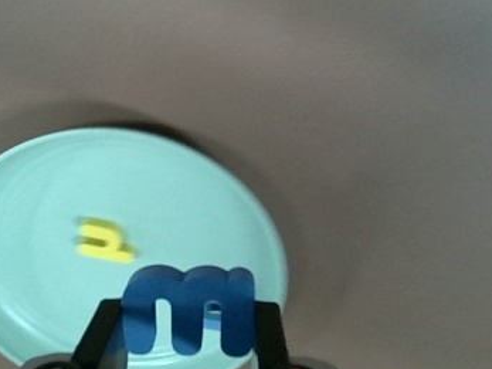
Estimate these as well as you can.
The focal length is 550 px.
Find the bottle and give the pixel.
not in the image
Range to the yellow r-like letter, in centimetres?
33.5
